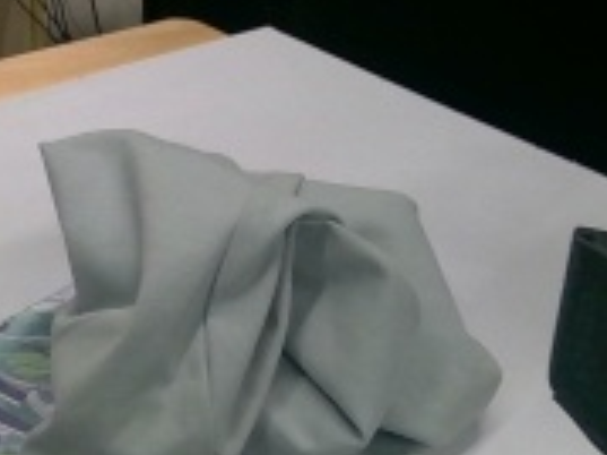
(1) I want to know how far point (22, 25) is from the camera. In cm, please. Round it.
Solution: 160 cm
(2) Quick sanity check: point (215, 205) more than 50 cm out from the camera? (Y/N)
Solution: N
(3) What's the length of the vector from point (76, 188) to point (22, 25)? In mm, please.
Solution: 1544 mm
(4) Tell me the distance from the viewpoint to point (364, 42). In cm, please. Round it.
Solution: 106 cm
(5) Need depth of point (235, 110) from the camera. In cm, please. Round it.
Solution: 50 cm
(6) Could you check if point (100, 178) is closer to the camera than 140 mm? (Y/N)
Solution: N
